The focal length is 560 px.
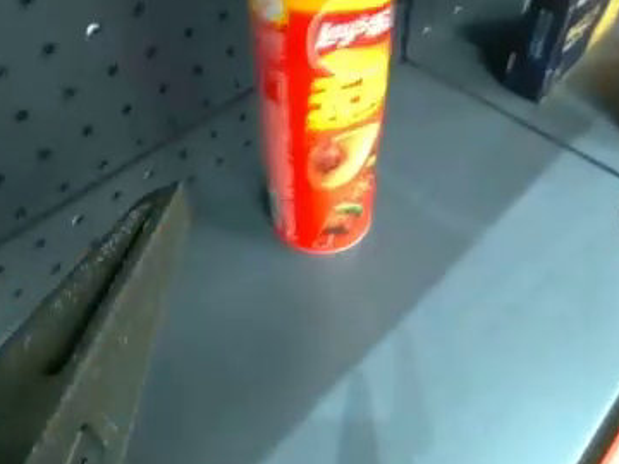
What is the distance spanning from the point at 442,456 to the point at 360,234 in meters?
0.137

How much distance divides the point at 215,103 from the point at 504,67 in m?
0.252

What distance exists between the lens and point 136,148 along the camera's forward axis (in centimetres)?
32.8

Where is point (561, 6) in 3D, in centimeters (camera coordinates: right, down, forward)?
(17.4, -15.6, 37.9)

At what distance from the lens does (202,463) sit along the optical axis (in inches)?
10.86

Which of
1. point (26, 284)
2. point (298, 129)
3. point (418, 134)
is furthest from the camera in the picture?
point (418, 134)

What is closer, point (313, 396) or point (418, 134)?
point (313, 396)

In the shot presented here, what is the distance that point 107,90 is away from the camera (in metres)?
0.290

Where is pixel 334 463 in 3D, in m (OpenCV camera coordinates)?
(0.013, 0.111, 0.274)

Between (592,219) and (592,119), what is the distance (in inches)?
4.17

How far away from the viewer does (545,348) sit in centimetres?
30.9

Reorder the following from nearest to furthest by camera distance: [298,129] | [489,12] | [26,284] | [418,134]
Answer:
[298,129], [26,284], [418,134], [489,12]

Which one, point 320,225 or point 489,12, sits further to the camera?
point 489,12

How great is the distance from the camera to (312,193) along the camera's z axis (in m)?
0.301

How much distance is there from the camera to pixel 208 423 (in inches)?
11.30

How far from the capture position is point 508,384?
29.6 cm

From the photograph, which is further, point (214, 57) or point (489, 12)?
point (489, 12)

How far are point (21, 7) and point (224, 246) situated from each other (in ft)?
0.541

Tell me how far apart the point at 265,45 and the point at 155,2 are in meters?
0.079

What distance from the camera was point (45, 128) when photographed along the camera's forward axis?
0.274 meters

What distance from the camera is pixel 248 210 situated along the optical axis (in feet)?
1.216

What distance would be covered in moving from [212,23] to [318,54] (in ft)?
0.373

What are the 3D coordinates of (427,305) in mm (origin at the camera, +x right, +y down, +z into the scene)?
(69, 43, 327)
